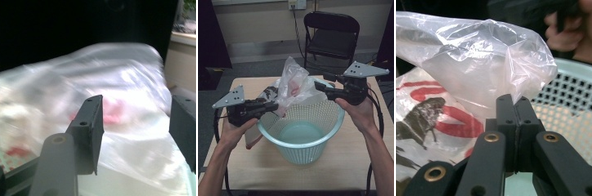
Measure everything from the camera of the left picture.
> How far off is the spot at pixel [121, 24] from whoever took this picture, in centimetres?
around 147.2 centimetres
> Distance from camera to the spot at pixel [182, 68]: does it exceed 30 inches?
yes
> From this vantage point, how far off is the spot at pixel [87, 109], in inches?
around 3.7 inches
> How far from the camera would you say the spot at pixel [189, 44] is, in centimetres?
around 145.6 centimetres
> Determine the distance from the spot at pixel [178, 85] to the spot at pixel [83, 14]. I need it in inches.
around 43.1 inches
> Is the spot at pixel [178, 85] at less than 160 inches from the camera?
yes
